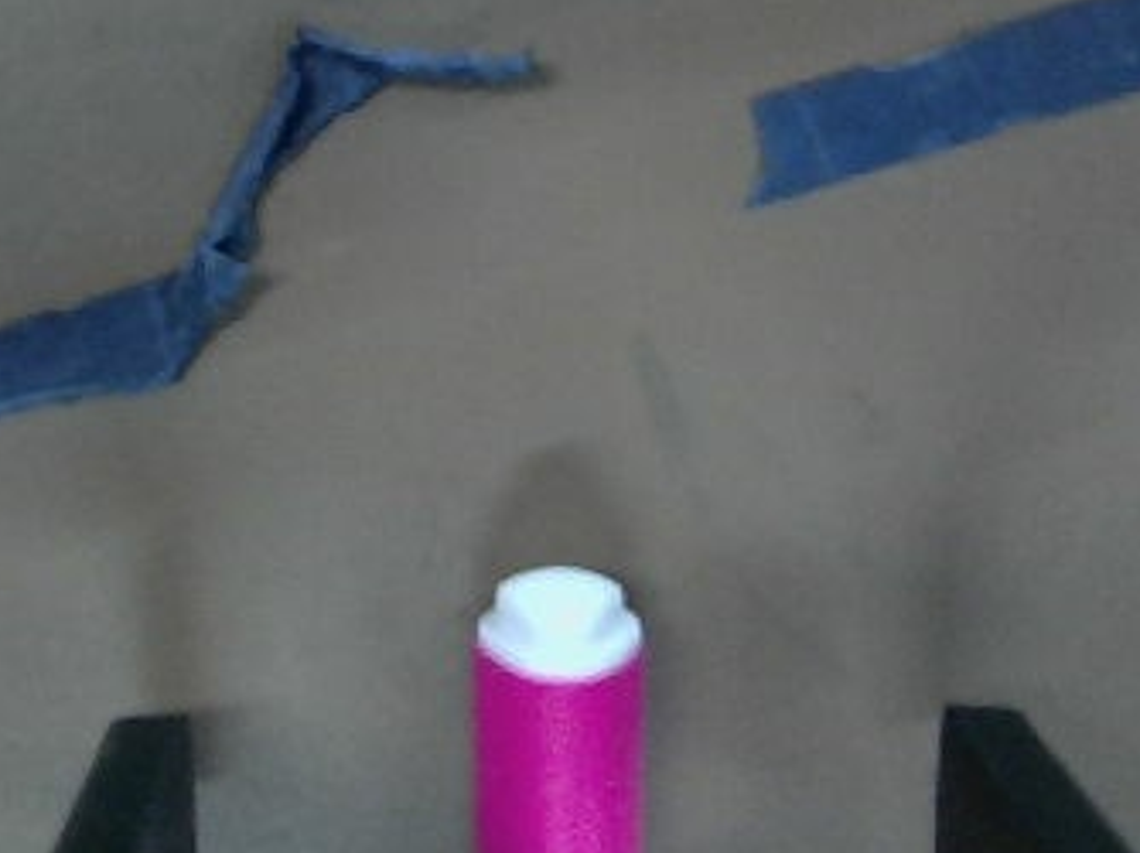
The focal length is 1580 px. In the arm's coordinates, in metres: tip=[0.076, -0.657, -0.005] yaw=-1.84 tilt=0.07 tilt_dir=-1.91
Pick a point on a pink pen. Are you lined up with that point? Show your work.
Pink pen: at (558, 820)
Spot straight below the gripper: (563, 790)
Error right in the picture ≈ -0.002 m
Error up in the picture ≈ 0.005 m
Picture right, in the arm's axes = (cos(yaw), sin(yaw)) = (cos(-1.84), sin(-1.84)) = (-0.266, -0.964)
Picture up, in the arm's axes = (-sin(yaw), cos(yaw)) = (0.964, -0.266)
Move = error right · picture right + error up · picture up = -0.002 · (-0.266, -0.964) + 0.005 · (0.964, -0.266) = (0.005, 0.001) m
Goal = tip + move = (0.076, -0.657) + (0.005, 0.001) = (0.081, -0.656) m
Length of the move = √(0.005² + 0.001²) = 0.005 m
Lined up (within 0.02 m)? 0.005 < 0.02, so yes
